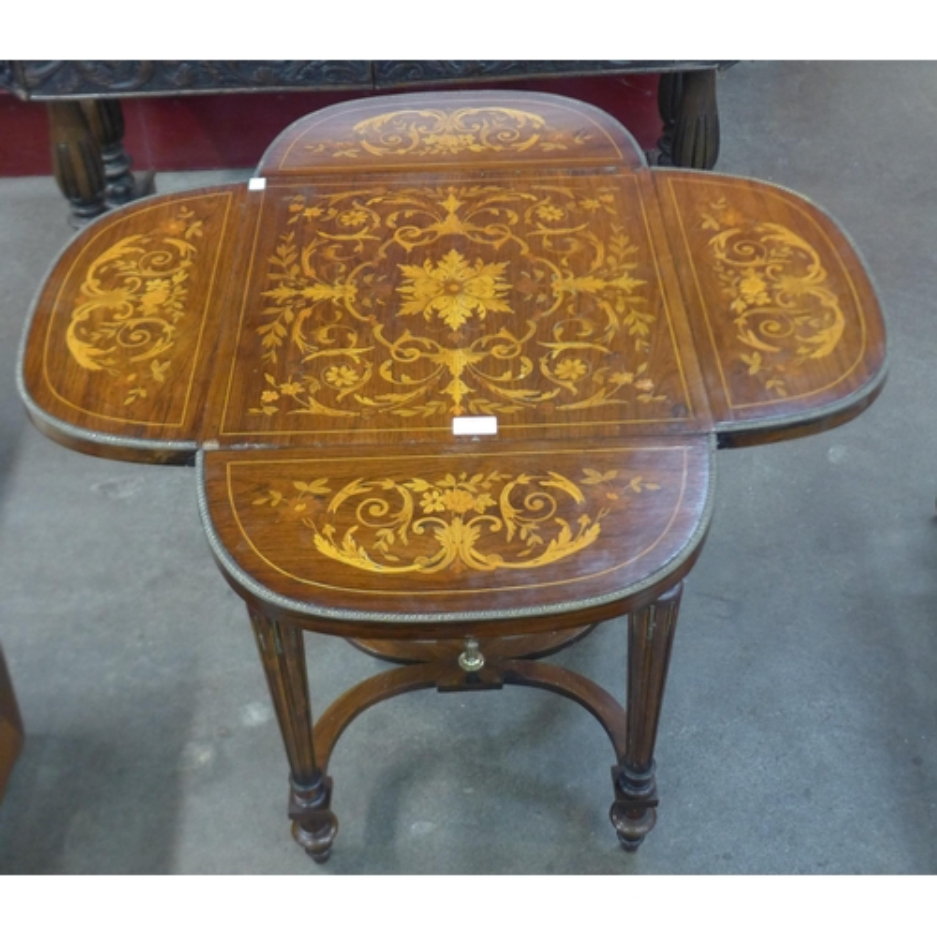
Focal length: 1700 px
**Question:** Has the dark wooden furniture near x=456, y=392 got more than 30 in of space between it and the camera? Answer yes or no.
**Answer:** yes

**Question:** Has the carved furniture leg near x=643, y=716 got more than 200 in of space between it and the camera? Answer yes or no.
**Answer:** no

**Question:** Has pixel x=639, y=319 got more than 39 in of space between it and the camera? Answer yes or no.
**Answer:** yes

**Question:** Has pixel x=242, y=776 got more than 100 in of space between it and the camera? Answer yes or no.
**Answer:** no

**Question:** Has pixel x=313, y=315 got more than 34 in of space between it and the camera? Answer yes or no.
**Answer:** yes

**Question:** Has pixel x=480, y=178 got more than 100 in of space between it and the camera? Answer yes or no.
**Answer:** no

